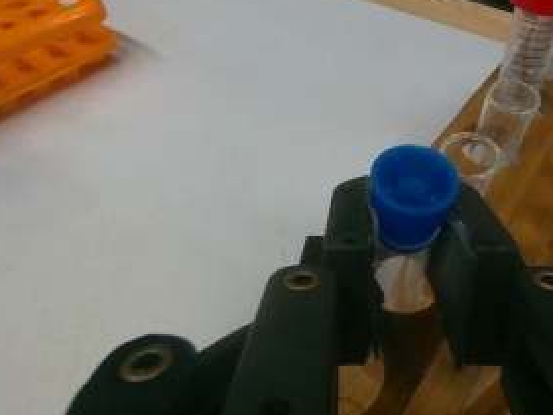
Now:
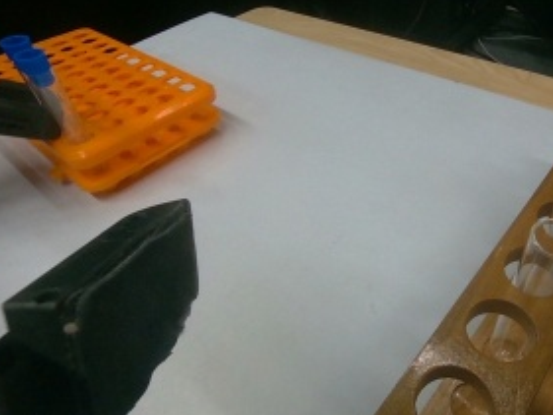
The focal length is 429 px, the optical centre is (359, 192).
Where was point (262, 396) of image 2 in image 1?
hidden
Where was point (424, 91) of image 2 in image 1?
[358, 18]
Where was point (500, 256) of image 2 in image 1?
hidden
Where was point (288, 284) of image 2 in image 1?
[187, 230]
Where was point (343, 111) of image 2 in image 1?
[265, 38]
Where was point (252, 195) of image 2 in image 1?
[152, 131]
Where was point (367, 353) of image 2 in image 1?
hidden
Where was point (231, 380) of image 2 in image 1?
[111, 342]
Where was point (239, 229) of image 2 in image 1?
[133, 169]
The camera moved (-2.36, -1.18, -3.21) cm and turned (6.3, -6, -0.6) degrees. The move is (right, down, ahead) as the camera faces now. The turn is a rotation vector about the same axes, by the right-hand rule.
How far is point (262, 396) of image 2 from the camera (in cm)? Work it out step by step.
In image 1: hidden, so can't triangulate
Estimated depth ≈ 21.2 cm
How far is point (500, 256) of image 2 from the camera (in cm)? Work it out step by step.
In image 1: hidden, so can't triangulate
Estimated depth ≈ 16.1 cm
